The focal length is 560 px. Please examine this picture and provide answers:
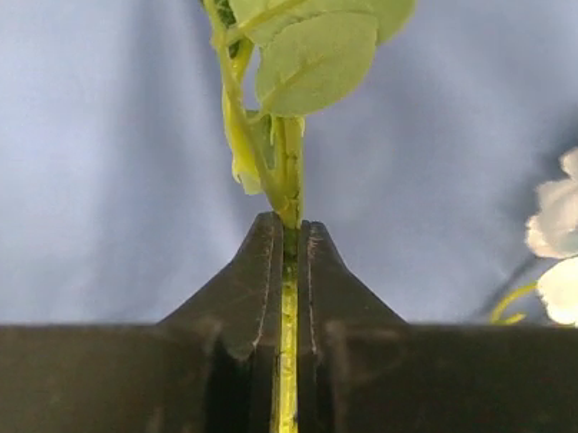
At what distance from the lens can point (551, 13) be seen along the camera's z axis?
0.193 meters

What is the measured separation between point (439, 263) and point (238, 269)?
0.480ft

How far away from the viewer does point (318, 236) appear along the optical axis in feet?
0.427

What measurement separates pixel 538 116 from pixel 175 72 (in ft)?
0.507

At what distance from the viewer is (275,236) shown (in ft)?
0.435

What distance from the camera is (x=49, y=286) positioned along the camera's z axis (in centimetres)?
30.7

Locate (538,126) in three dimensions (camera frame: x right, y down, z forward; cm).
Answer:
(9.4, -3.4, 20.5)

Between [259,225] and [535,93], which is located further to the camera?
[535,93]

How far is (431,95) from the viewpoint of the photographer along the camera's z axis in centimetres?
21.6

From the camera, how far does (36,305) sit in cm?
31.1

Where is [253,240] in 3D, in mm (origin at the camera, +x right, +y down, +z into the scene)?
(-8, 5, 126)

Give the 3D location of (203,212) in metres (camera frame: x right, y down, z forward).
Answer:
(-0.040, -0.002, 0.268)

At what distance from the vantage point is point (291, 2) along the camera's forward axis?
98 millimetres

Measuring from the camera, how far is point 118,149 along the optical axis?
0.269 meters

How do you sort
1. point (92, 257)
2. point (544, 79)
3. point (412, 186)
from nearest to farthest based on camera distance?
1. point (544, 79)
2. point (412, 186)
3. point (92, 257)

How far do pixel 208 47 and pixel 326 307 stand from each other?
18.1cm

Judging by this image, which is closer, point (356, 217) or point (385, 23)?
point (385, 23)

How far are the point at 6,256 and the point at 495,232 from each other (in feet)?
0.786

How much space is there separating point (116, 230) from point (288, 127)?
19.1 cm

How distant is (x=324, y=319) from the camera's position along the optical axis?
8.5 centimetres

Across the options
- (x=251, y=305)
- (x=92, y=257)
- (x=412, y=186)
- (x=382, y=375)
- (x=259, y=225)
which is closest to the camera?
(x=382, y=375)

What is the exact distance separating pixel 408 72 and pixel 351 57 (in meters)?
0.120

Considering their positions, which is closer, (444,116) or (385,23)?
(385,23)
